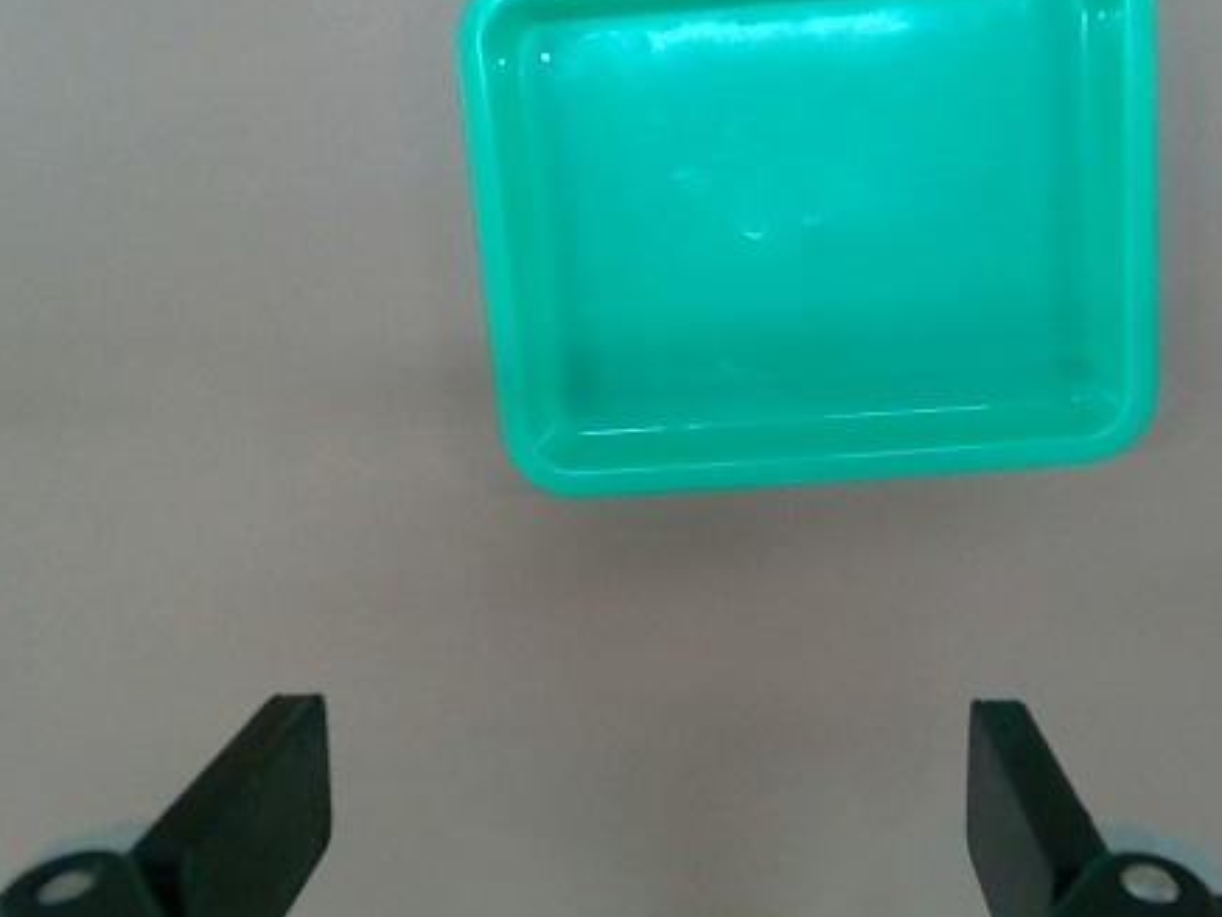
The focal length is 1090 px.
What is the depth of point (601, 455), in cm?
56.7
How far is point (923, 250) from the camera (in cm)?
56.2
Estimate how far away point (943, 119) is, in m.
0.547
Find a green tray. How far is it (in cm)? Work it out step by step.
Location: (814, 200)
Edges: (477, 236), (1156, 186)
Apparent size = sqrt((1156 - 477)^2 + (236 - 186)^2) = 681 px
Real size: about 33.4 cm
Distance = focal length * real size / apparent size = 1090 * 33.4 / 681 = 53.5 cm
